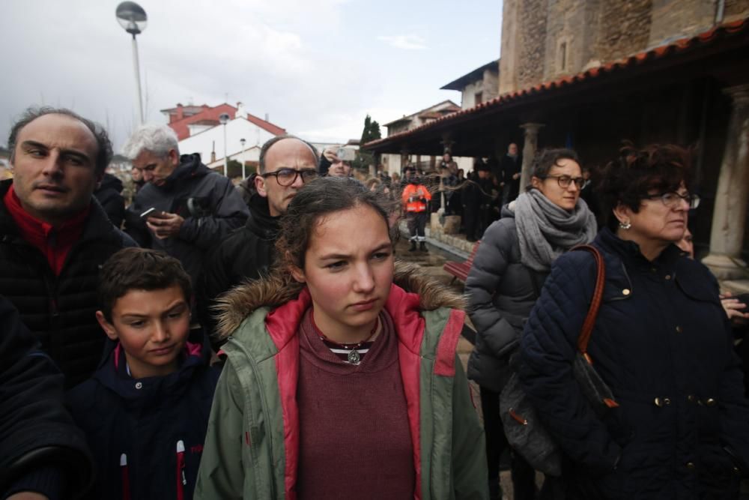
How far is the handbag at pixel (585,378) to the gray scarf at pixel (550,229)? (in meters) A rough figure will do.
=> 0.5 metres
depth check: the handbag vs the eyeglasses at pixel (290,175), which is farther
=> the eyeglasses
